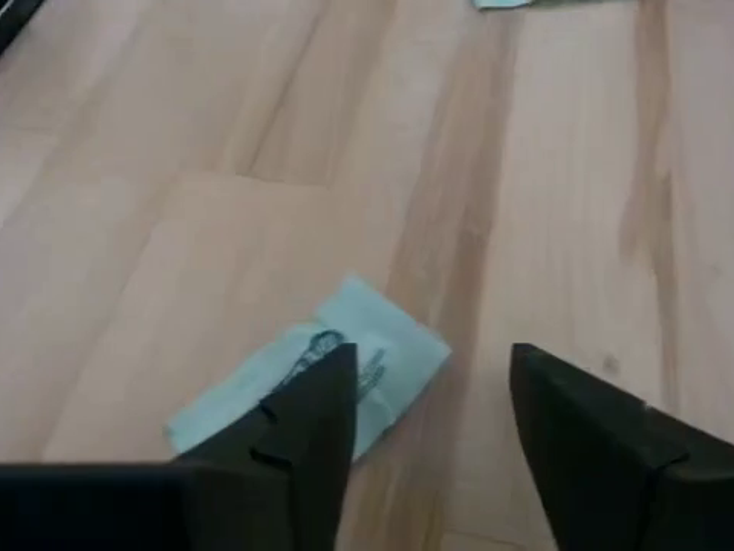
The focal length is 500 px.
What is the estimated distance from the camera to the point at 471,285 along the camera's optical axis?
0.127 m

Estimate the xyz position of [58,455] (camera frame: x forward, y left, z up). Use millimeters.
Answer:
(117, 72, -42)

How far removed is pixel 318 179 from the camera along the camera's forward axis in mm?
146

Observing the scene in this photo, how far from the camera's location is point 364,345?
0.397 feet

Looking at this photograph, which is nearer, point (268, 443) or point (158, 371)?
point (268, 443)

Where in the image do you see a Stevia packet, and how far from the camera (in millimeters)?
(379, 332), 122 millimeters

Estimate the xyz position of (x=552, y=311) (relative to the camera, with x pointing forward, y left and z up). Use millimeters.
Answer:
(122, -46, -9)

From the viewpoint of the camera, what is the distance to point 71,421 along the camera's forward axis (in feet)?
0.394

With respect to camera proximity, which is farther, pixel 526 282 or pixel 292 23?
pixel 292 23

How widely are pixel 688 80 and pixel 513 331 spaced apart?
0.105m

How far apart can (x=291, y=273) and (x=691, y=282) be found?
103mm

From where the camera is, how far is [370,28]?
6.88 inches

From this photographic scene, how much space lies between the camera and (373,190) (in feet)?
0.469

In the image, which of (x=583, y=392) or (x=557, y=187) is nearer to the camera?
(x=583, y=392)

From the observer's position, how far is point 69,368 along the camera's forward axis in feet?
0.415

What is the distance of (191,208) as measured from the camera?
0.146 meters

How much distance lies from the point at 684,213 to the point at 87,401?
0.161 meters

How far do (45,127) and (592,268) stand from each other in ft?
0.576
